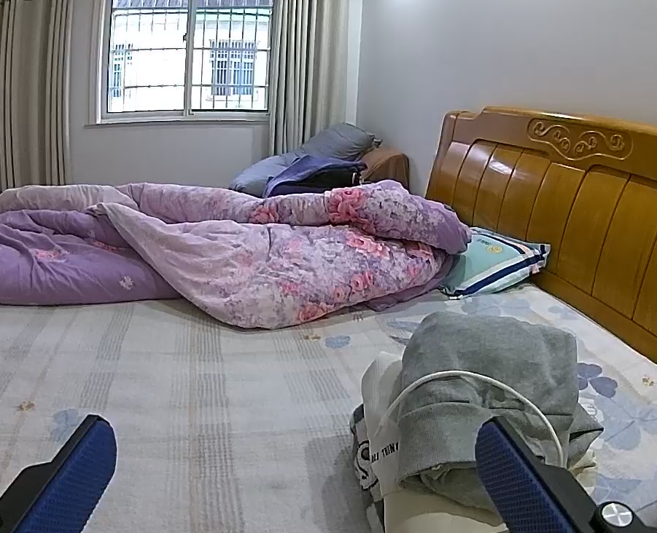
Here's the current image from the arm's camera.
Behind point column 414, row 528, at a greater camera distance, sits point column 362, row 104, by 291.8 cm.
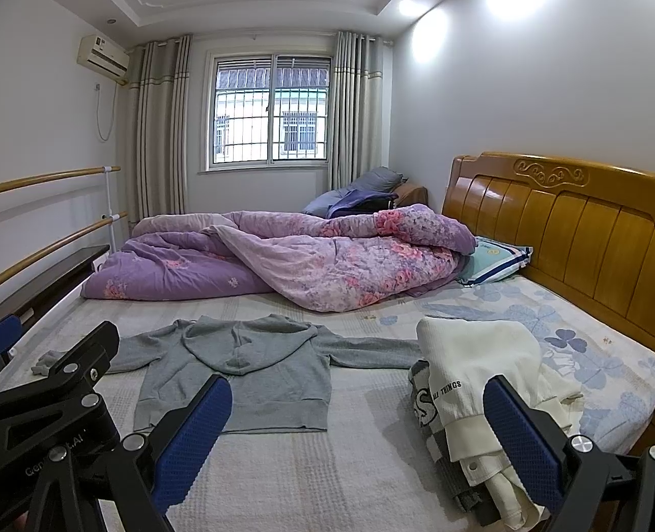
Behind point column 339, row 249, at a greater camera distance, sits point column 100, row 237, by 121.7 cm.
